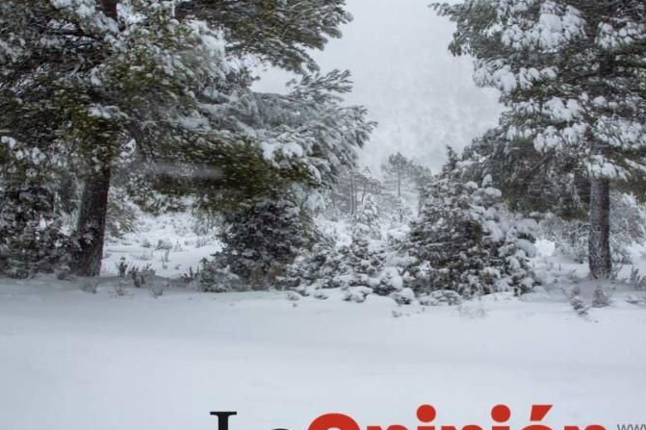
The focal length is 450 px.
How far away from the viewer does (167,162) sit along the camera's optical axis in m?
6.98

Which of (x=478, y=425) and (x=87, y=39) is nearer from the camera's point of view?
(x=478, y=425)

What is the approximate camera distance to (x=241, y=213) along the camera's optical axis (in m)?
8.36

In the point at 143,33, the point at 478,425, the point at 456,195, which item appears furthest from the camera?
the point at 456,195

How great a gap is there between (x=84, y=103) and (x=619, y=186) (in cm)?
839

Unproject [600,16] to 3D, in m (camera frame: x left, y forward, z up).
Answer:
(-4.87, 7.13, 3.49)

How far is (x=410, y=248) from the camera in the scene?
7.72 metres

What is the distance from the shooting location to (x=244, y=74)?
25.9 ft

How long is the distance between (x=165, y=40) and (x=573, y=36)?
6044mm

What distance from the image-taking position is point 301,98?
7.71 metres

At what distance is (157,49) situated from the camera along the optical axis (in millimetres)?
5088

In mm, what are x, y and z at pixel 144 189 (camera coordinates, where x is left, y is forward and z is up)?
(2940, 7770, 451)

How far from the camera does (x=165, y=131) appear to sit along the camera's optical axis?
6482mm

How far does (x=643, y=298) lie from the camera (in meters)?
5.86

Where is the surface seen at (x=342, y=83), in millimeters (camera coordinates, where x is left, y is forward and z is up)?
(-347, 7622, 2317)

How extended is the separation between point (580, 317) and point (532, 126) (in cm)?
342

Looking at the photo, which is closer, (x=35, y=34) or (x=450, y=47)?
(x=35, y=34)

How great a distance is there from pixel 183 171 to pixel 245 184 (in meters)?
1.02

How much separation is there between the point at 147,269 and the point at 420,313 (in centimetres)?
610

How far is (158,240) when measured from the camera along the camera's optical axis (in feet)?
59.6

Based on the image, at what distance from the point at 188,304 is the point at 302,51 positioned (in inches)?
181

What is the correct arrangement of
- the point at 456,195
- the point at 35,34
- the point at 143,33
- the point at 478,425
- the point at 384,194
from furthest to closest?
1. the point at 384,194
2. the point at 456,195
3. the point at 35,34
4. the point at 143,33
5. the point at 478,425

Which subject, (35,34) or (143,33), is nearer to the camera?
(143,33)
